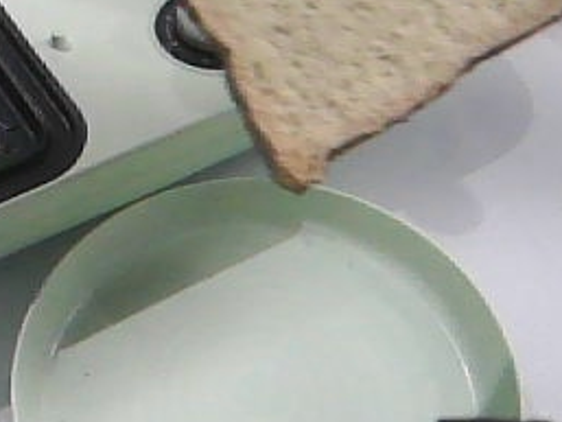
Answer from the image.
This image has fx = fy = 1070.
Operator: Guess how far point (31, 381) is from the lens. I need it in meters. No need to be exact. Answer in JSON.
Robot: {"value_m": 0.38}
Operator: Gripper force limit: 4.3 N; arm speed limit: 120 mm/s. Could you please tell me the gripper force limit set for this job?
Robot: 4.3 N
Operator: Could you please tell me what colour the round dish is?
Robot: The round dish is pale green.
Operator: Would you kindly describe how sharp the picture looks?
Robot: The picture looks rather soft and slightly blurry, with little fine detail.
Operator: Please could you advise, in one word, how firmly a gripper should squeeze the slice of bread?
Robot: Gently
